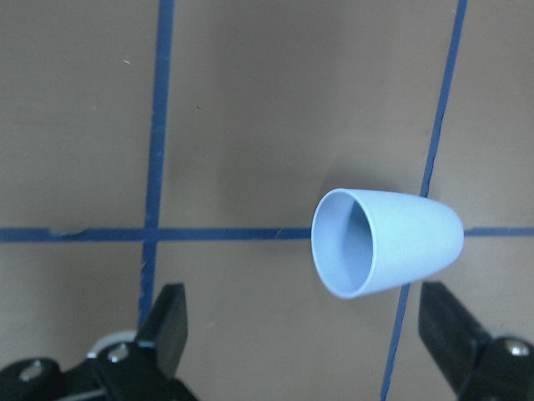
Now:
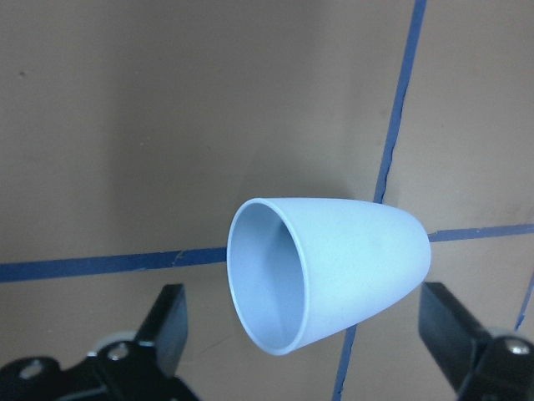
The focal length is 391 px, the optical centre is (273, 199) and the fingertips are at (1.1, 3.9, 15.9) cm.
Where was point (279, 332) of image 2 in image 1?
[350, 281]
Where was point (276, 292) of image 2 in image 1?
[347, 257]
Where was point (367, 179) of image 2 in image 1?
[414, 181]
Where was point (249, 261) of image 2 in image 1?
[328, 236]
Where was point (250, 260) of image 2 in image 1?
[328, 234]
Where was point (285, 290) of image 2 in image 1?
[354, 254]
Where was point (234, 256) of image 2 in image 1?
[317, 231]
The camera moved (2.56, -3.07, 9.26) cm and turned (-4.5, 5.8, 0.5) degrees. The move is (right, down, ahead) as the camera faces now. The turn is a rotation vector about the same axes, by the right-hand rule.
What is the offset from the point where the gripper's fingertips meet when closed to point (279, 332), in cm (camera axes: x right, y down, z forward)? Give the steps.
Same point in image 1: (350, 281)
Lens distortion: small
With the camera's turn undone = (350, 281) rotated by (4.5, -5.8, -0.5) degrees = (309, 248)
Disparity in y = 248 - 332 = -84 px
Pixels from centre = 248 - 199 = 49 px
Depth = (focal length * move down - pixels from centre * move ahead) / disparity = (391 * (-3.07) - 49 * 9.26) / (-84) = (-1200.37 - 453.74) / (-84) = -1654.11 / (-84) = 19.7 cm
Right of the camera = (x - centre x) * depth / focal length = (279 - 273) * 19.7 / 391 = 0.3 cm
Down from the camera = (y - centre y) * depth / focal length = (332 - 199) * 19.7 / 391 = 6.7 cm
From the fingertips = (right, down, depth) - fingertips = (0.3, 6.7, 19.7) - (1.1, 3.9, 15.9) = (-0.8, 2.8, 3.8) cm
Between the fingers? no
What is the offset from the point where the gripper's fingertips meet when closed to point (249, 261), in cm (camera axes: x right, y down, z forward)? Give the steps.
Same point in image 1: (328, 236)
Lens distortion: small
With the camera's turn undone = (328, 236) rotated by (4.5, -5.8, -0.5) degrees = (288, 205)
Disparity in y = 205 - 261 = -56 px
Pixels from centre = 205 - 199 = 6 px
Depth = (focal length * move down - pixels from centre * move ahead) / disparity = (391 * (-3.07) - 6 * 9.26) / (-56) = (-1200.37 - 55.56) / (-56) = -1255.93 / (-56) = 22.4 cm
Right of the camera = (x - centre x) * depth / focal length = (249 - 273) * 22.4 / 391 = -1.4 cm
Down from the camera = (y - centre y) * depth / focal length = (261 - 199) * 22.4 / 391 = 3.6 cm
From the fingertips = (right, down, depth) - fingertips = (-1.4, 3.6, 22.4) - (1.1, 3.9, 15.9) = (-2.5, -0.3, 6.5) cm
Between the fingers? no
